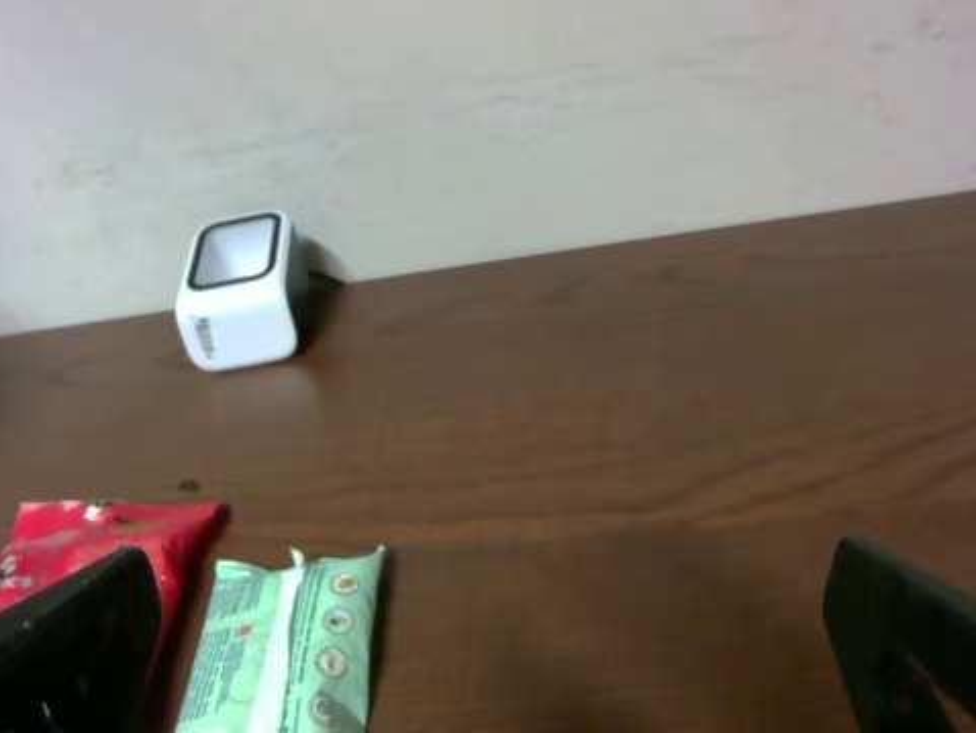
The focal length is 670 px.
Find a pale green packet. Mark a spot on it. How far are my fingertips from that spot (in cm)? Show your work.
Where the fingertips would meet: at (480, 605), depth ≈ 9.5 cm
Pale green packet: at (280, 662), depth ≈ 25.3 cm
Forward = object depth − fingertip depth = 25.3 − 9.5 = 15.8 cm
Right of the fingertips ≈ -7.7 cm
Down from the fingertips ≈ 8.0 cm
Total distance = √(forward² + right² + down²) = √(15.8² + (-7.7)² + 8.0²) = 19.3 cm
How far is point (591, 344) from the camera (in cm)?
46.3
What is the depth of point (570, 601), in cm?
28.7
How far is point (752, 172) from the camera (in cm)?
56.9
